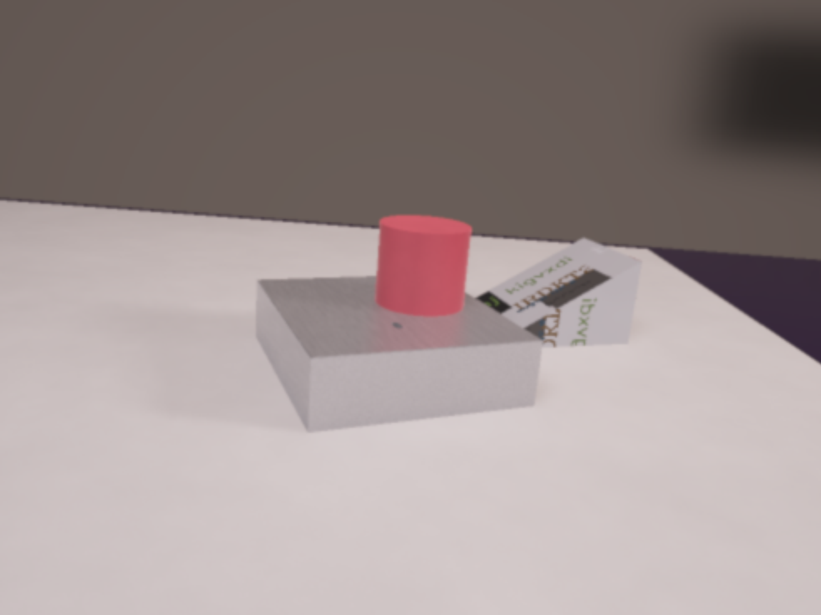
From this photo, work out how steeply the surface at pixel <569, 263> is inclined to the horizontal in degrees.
around 28°
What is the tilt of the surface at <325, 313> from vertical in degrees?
around 90°
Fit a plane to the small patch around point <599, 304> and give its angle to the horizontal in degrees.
around 90°
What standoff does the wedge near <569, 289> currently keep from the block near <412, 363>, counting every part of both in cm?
around 1.2 cm
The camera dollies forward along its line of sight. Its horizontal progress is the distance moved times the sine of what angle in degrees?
around 73°
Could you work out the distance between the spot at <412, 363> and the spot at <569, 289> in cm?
around 16.8 cm
